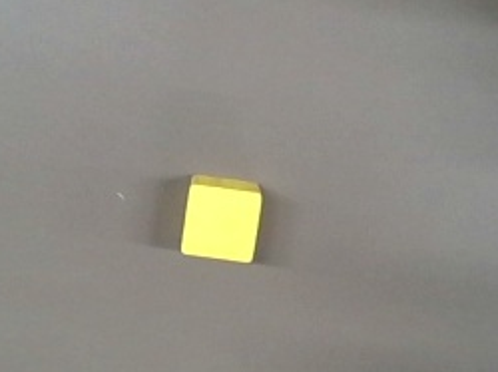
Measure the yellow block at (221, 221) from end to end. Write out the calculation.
Physical span ≈ 5.3 cm
Edges: (216, 257), (227, 180)
Span in the image = sqrt((227 - 216)^2 + (257 - 180)^2) = 78 px
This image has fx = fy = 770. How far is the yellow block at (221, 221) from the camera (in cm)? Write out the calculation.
Depth = focal length * physical span / span in the image = 770 * 5.3 / 78 = 52.3 cm
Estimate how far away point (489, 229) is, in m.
0.570
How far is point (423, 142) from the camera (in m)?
0.563
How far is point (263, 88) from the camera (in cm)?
56.0
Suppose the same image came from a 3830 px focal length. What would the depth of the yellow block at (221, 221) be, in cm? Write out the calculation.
Depth = focal length * physical span / span in the image = 3830 * 5.3 / 78 = 260.2 cm
